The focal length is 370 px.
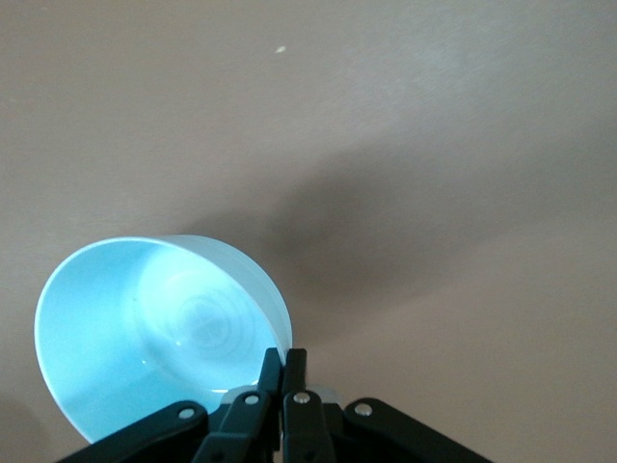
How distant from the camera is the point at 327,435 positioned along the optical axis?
0.305ft

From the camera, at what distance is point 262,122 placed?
26.0 centimetres

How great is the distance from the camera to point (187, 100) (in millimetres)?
261

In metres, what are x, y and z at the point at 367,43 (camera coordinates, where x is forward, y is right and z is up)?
(0.242, 0.037, 0.123)

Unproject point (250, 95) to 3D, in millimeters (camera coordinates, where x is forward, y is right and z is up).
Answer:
(256, -42, 95)

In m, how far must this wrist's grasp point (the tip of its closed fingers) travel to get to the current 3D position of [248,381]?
0.045

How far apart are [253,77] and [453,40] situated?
0.435 feet

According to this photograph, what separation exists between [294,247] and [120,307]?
12.9 centimetres

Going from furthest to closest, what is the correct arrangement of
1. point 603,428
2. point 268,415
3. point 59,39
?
point 603,428 > point 59,39 > point 268,415

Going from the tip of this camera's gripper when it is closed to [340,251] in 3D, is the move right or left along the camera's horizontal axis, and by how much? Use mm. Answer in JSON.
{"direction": "right", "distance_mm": 33}

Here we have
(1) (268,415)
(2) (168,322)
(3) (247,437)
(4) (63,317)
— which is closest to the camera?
(3) (247,437)

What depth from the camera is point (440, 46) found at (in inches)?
9.36

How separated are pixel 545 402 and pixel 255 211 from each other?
27.2 centimetres

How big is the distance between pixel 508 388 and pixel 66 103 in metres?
0.400

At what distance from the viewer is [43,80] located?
0.268 m

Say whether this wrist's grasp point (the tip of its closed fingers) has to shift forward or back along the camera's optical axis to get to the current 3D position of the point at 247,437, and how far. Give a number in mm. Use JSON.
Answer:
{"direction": "back", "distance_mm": 71}

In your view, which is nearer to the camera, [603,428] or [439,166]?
[439,166]

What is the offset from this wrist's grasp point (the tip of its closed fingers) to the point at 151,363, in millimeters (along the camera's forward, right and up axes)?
(34, -74, -10)

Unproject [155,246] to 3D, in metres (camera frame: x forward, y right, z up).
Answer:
(0.182, -0.076, -0.007)

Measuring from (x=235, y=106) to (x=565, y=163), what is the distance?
0.227 m

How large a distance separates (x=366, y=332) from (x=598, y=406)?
18.9 centimetres

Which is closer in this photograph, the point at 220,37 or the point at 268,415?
the point at 268,415

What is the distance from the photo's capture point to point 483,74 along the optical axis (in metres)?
0.239

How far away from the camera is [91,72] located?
26.3 cm

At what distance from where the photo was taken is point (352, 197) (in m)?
0.268

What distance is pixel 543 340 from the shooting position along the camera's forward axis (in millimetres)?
281

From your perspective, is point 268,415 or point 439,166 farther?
point 439,166
